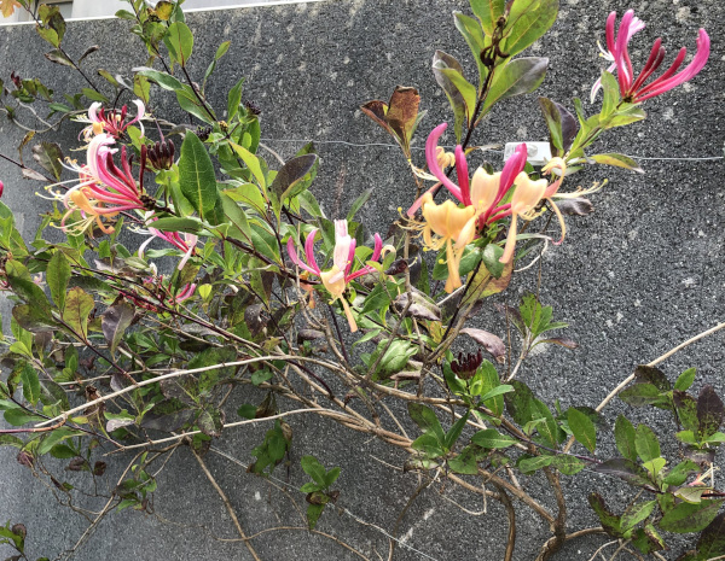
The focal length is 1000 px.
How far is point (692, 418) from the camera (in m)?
0.710
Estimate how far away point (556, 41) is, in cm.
93.3
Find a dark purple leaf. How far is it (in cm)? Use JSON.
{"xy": [567, 126], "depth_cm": 65.0}
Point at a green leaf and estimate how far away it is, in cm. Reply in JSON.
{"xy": [452, 88], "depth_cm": 59.6}
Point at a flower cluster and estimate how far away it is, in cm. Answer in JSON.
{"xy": [479, 202], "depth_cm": 50.0}
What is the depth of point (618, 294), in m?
0.887
